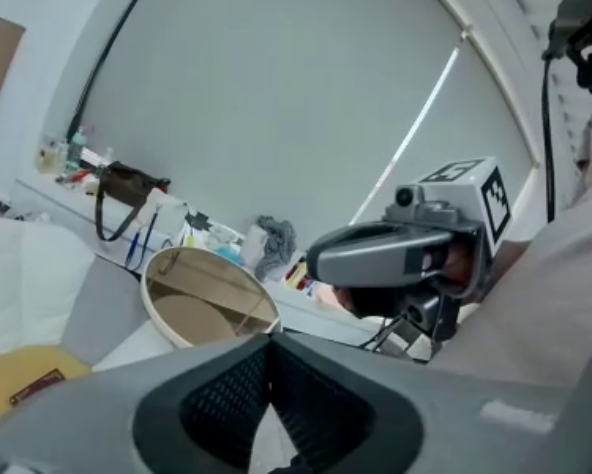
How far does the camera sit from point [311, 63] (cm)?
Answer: 110.6
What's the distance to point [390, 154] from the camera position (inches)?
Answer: 56.1
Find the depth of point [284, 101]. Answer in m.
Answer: 1.166
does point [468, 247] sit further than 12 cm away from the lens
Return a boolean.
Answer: True
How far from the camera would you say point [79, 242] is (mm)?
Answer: 641
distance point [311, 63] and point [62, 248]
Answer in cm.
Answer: 140.7
